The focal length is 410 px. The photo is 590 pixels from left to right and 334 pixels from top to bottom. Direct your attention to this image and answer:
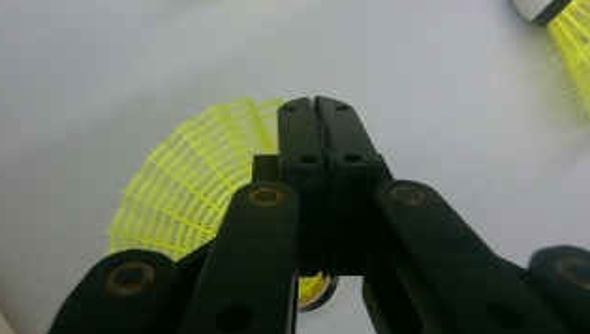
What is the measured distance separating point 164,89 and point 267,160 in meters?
0.091

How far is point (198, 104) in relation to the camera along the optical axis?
175 mm

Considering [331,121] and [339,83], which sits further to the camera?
[339,83]

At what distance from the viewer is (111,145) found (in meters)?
0.169

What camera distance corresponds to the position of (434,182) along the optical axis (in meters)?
0.197

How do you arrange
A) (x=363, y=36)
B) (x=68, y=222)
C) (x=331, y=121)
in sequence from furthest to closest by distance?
(x=363, y=36) → (x=68, y=222) → (x=331, y=121)

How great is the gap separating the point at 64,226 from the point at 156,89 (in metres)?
0.068

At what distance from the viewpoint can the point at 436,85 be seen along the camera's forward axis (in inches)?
7.70

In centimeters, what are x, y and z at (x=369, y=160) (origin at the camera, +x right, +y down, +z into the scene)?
(1.6, -0.2, 8.9)

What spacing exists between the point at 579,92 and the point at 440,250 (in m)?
0.177

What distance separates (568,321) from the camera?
0.057 meters

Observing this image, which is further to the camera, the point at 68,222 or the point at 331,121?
the point at 68,222

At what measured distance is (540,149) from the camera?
8.14 inches

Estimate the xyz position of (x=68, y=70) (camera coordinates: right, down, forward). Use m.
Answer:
(-0.094, -0.040, 0.165)

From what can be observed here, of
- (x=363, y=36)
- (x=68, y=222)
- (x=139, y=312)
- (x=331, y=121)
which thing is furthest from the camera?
(x=363, y=36)

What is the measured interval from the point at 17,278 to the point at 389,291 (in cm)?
15.7

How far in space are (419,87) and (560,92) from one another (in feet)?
0.253

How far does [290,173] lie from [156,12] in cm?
12.2

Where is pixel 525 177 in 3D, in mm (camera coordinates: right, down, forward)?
(114, 5, 206)

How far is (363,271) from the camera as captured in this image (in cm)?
9.2

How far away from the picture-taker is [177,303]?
0.064m

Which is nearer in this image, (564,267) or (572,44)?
(564,267)

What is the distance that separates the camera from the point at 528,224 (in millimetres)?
207
